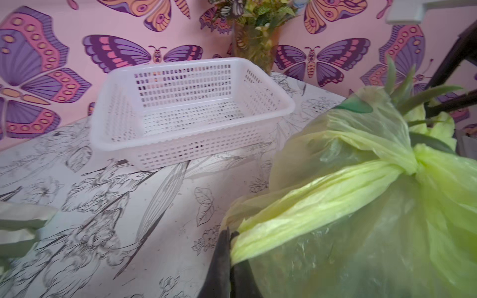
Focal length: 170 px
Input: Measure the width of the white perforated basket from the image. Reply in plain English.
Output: I'd put it at 0.349 metres.
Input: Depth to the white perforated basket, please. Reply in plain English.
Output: Depth: 0.458 metres.
